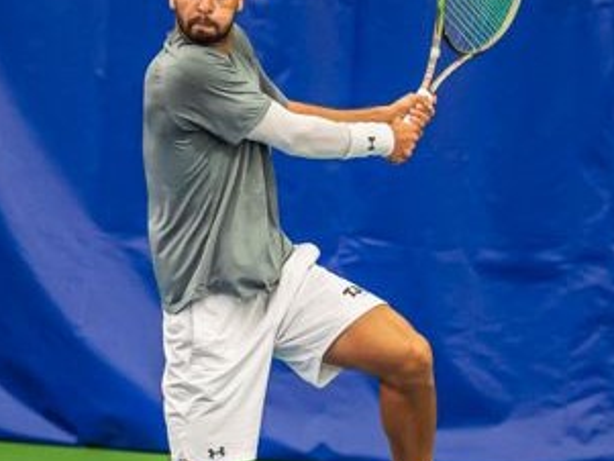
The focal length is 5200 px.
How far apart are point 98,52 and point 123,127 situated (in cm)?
35

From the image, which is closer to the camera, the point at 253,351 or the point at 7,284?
the point at 253,351

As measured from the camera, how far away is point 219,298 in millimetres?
13107

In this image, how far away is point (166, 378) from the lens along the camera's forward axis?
1328cm

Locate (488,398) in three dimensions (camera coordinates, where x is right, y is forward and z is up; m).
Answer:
(0.73, 21.01, -0.68)

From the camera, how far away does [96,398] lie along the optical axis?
22.3 metres

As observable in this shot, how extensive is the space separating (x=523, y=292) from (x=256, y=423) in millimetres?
7835

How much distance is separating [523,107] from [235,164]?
25.5 ft

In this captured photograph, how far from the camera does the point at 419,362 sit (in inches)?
517

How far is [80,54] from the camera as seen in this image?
22199 mm

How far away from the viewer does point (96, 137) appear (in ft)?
72.7

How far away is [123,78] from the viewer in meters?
22.1

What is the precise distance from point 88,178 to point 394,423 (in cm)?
903

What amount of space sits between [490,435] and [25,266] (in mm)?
2481

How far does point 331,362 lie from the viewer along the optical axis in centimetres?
1340

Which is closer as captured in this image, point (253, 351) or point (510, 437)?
point (253, 351)

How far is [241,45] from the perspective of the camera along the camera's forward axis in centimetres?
1320

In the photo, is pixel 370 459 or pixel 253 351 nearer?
pixel 253 351

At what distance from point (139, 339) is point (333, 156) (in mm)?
9129

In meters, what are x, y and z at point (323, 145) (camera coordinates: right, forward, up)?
(0.04, 12.88, 0.21)

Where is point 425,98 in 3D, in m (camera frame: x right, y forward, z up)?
(0.30, 13.20, 0.33)
